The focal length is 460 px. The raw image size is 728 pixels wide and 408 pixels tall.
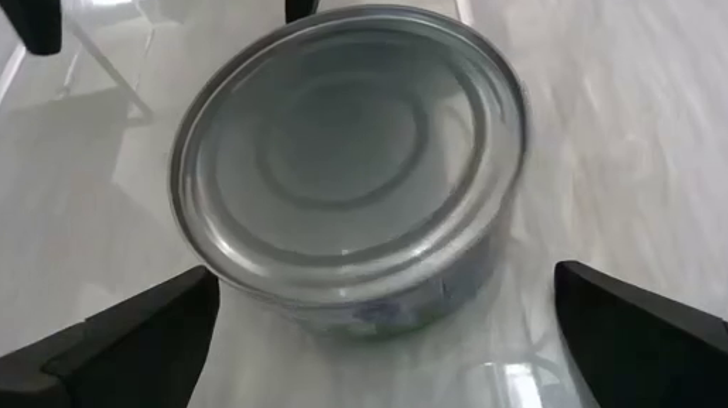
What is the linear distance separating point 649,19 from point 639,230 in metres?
0.07

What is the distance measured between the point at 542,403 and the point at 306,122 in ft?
0.26

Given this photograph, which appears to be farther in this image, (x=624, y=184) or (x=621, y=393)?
(x=624, y=184)

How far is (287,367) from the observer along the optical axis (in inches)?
4.34

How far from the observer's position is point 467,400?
0.10 m

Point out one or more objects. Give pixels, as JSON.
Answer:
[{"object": "silver-lidded tuna tin", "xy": [349, 170]}]

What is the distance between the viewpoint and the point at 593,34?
0.452ft

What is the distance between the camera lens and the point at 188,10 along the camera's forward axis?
0.605 ft

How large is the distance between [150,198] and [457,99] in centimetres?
9.9

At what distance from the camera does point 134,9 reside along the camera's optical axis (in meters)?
0.19

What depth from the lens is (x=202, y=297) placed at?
0.10 metres

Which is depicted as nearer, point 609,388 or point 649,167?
point 609,388

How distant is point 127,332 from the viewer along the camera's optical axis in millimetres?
69

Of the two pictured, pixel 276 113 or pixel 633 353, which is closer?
pixel 633 353

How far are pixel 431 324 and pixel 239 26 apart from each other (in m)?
0.13

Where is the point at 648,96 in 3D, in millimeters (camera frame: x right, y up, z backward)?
(76, 29, -125)

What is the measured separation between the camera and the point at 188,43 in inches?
6.87

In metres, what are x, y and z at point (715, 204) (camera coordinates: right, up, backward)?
(0.081, 0.000, -0.108)
